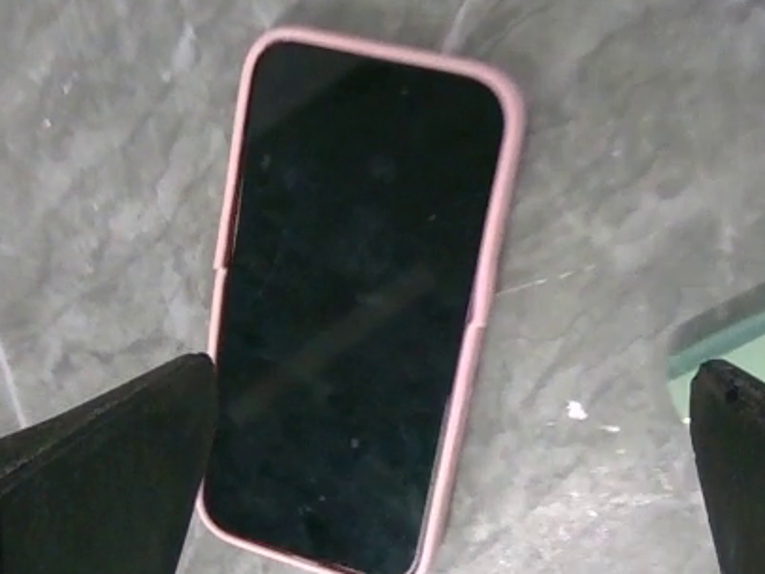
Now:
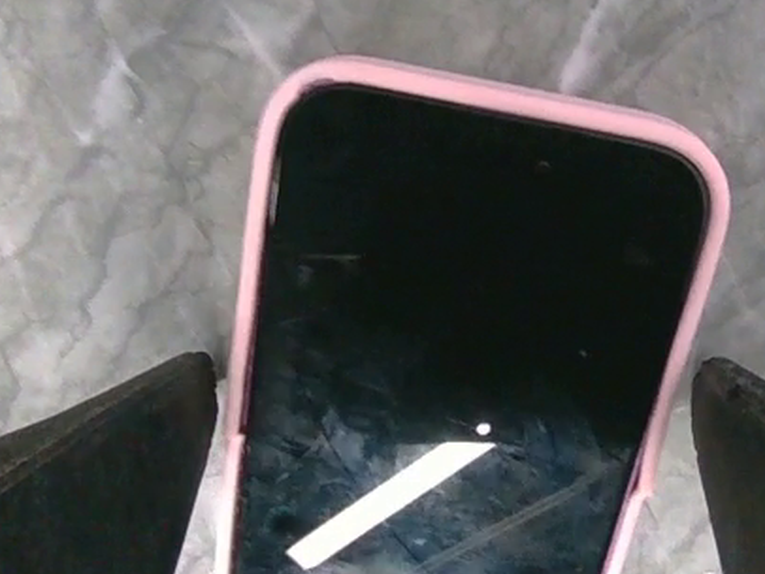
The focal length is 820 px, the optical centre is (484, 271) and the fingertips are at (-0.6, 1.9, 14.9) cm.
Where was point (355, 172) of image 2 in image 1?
[296, 94]
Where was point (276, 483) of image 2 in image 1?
[244, 307]
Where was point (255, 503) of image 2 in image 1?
[231, 322]
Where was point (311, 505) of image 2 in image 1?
[272, 325]
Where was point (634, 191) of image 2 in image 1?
[460, 106]
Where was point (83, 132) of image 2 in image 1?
[165, 74]
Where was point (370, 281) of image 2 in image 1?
[306, 168]
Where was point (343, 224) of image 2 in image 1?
[290, 129]
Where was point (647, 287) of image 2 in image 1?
[472, 174]
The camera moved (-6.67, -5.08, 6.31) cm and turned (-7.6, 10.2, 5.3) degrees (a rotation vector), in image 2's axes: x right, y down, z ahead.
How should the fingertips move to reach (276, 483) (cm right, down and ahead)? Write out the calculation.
In image 1: (244, 307)
Lens distortion: small
With the camera's turn undone = (244, 307) rotated by (7.6, -10.2, -5.3) degrees = (74, 227)
Disparity in y = 227 - 483 = -256 px
Pixels from centre = 227 - 271 = -44 px
Depth = (focal length * move down - pixels from centre * move ahead) / disparity = (820 * (-5.08) - (-44) * 6.31) / (-256) = (-4165.6 - (-277.64)) / (-256) = -3887.96 / (-256) = 15.2 cm
Right of the camera = (x - centre x) * depth / focal length = (276 - 484) * 15.2 / 820 = -3.9 cm
Down from the camera = (y - centre y) * depth / focal length = (483 - 271) * 15.2 / 820 = 3.9 cm
Offset = (right, down, depth) - fingertips = (-3.9, 3.9, 15.2) - (-0.6, 1.9, 14.9) = (-3.3, 2.0, 0.3) cm
If I closed now, would that point be between the fingertips? maybe
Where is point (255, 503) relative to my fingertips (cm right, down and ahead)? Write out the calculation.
In image 1: (231, 322)
Lens distortion: small
With the camera's turn undone = (231, 322) rotated by (7.6, -10.2, -5.3) degrees = (62, 245)
Disparity in y = 245 - 503 = -258 px
Pixels from centre = 245 - 271 = -26 px
Depth = (focal length * move down - pixels from centre * move ahead) / disparity = (820 * (-5.08) - (-26) * 6.31) / (-258) = (-4165.6 - (-164.06)) / (-258) = -4001.54 / (-258) = 15.5 cm
Right of the camera = (x - centre x) * depth / focal length = (255 - 484) * 15.5 / 820 = -4.3 cm
Down from the camera = (y - centre y) * depth / focal length = (503 - 271) * 15.5 / 820 = 4.4 cm
Offset = (right, down, depth) - fingertips = (-4.3, 4.4, 15.5) - (-0.6, 1.9, 14.9) = (-3.7, 2.5, 0.6) cm
If I closed now, would that point be between the fingertips? no
